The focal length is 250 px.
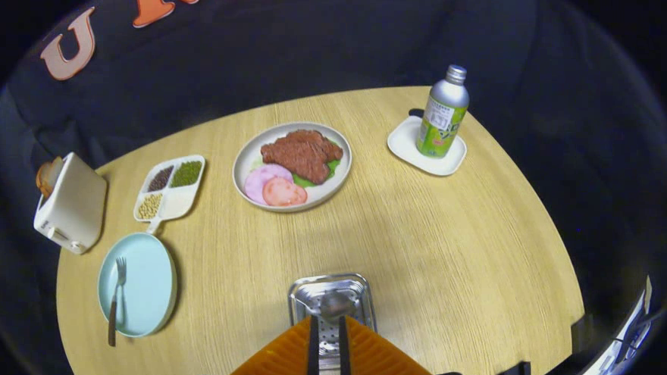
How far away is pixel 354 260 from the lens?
32.0 cm

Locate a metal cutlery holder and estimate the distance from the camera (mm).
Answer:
(332, 300), 258 mm

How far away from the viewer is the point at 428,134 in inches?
15.76

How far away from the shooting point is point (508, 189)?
386 millimetres

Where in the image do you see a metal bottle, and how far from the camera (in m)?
(443,112), 0.349 m

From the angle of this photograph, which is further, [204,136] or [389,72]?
[389,72]

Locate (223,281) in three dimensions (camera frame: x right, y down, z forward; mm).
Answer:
(-160, 150, 307)

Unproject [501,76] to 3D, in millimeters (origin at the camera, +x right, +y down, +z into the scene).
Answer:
(540, -442, 593)

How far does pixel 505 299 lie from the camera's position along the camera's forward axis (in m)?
0.261

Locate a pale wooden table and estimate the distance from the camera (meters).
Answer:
(443, 256), 0.315 meters

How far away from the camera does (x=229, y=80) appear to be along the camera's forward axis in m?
0.564

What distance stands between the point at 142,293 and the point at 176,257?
0.101 meters

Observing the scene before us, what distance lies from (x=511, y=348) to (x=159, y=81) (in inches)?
38.81

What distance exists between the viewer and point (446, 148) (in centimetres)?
41.4

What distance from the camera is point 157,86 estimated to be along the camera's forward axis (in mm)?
506

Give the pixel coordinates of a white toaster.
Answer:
(71,203)

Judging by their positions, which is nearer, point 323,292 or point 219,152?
point 323,292

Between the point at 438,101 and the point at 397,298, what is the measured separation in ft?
1.097

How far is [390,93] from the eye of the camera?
23.63 inches

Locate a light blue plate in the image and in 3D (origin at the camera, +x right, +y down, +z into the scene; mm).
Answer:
[143,294], at (-316, 188, 283)

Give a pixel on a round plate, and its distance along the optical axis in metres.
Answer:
[242,162], 0.433 metres

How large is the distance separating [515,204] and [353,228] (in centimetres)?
30.6

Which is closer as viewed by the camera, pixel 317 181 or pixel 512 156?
pixel 317 181
